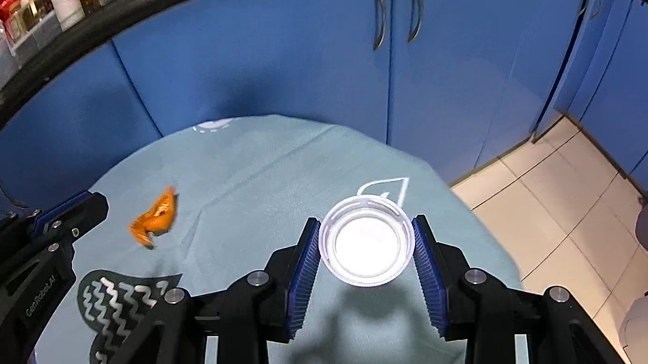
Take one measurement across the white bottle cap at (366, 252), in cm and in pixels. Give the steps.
Actual size: about 3.9 cm
Endpoints: (366, 194), (366, 286)
Size in the image = 286 - 194 = 92 px
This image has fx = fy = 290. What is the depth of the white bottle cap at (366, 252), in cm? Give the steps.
Distance = focal length * actual size / size in the image = 290 * 3.9 / 92 = 12.3 cm
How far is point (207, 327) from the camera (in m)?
0.06
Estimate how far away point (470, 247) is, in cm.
21.5
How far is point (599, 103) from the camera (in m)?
0.97
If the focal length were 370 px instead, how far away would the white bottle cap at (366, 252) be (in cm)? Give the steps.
Distance = focal length * actual size / size in the image = 370 * 3.9 / 92 = 15.7 cm
